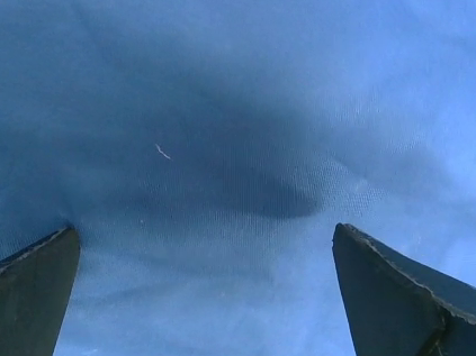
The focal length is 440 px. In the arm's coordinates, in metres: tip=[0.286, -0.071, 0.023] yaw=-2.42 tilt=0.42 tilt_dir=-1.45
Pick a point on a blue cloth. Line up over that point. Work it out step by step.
Blue cloth: pixel (201, 78)
Going straight down, the gripper lands at: (201, 221)
Gap right in the image: about 0.001 m
Gap up in the image: about 0.051 m
Image right, in the arm's axes = (cos(yaw), sin(yaw)) = (cos(-2.42), sin(-2.42)) = (-0.751, -0.661)
Image up, in the arm's axes = (-sin(yaw), cos(yaw)) = (0.661, -0.751)
Move = gap right * image right + gap up * image up = 0.001 * (-0.751, -0.661) + 0.051 * (0.661, -0.751) = (0.033, -0.039) m
Goal = tip + move = (0.286, -0.071) + (0.033, -0.039) = (0.319, -0.110) m
Length of the move = sqrt(0.033^2 + (-0.039)^2) = 0.051 m
Lined up before the move (within 0.02 m)? 0.051 >= 0.02, so no
